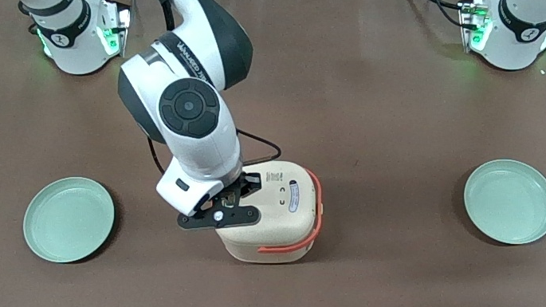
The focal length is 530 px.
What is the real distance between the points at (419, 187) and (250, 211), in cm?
54.7
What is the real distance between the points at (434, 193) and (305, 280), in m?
0.347
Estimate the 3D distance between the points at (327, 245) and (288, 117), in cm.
33.0
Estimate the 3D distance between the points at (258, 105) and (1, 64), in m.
0.661
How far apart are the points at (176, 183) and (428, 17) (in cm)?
93.3
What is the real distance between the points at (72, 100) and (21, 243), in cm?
37.8
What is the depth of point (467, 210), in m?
1.144
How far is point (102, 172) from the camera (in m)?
1.205
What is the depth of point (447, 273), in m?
1.099
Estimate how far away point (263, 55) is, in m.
1.296
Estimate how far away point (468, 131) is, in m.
1.218
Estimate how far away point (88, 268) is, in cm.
112.2
